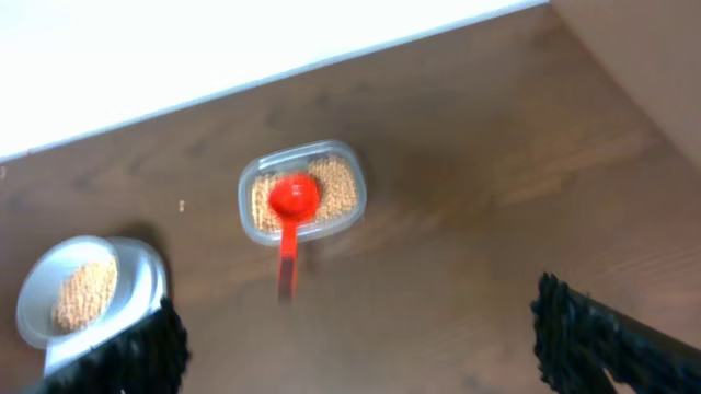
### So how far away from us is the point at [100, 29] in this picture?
48.1 centimeters

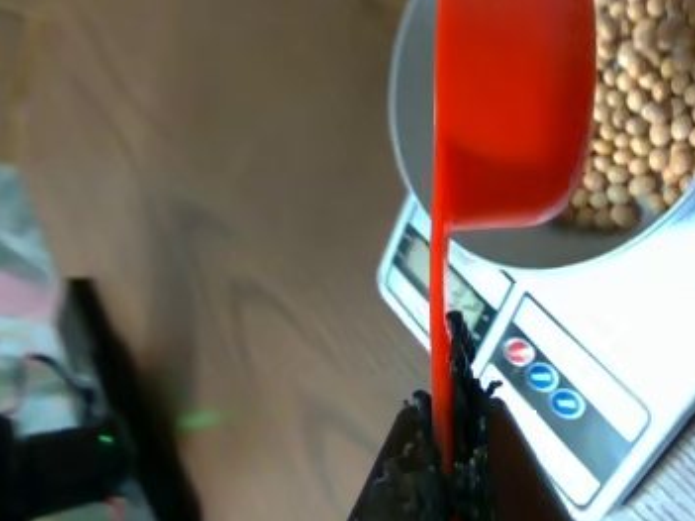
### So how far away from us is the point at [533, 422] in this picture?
25.5 centimeters

